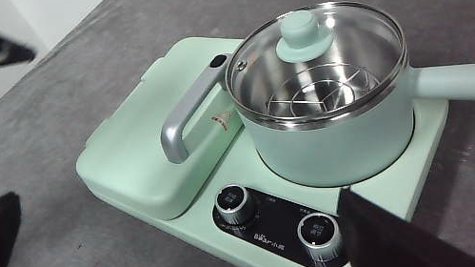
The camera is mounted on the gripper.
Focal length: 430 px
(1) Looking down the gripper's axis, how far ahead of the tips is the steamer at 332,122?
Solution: It's 205 mm.
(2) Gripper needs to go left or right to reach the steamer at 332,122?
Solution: Confirmed: right.
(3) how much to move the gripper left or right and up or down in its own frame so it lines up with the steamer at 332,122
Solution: Move 121 mm right and 66 mm down.
